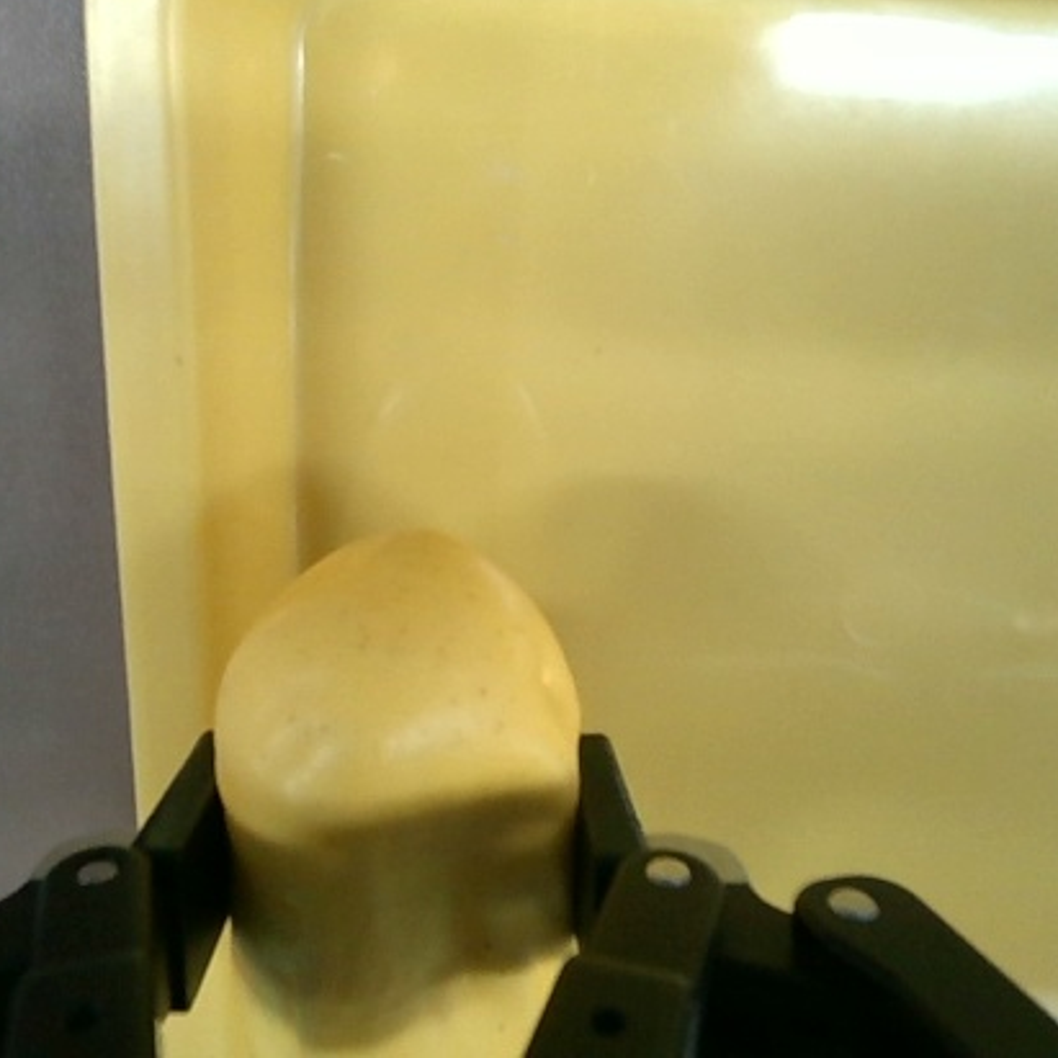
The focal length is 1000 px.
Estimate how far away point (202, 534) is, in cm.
18.3
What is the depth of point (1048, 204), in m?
0.175
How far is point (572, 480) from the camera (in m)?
0.195
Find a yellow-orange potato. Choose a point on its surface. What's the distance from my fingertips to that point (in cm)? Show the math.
Where the fingertips would meet: pixel (406, 828), depth: about 16.4 cm
Yellow-orange potato: pixel (392, 711), depth: about 12.6 cm
Forward = object depth - fingertip depth = 12.6 - 16.4 = -3.8 cm
Right of the fingertips: about 0.1 cm
Down from the fingertips: about -2.9 cm
Total distance = sqrt(forward^2 + right^2 + down^2) = sqrt((-3.8)^2 + 0.1^2 + (-2.9)^2) = 4.8 cm
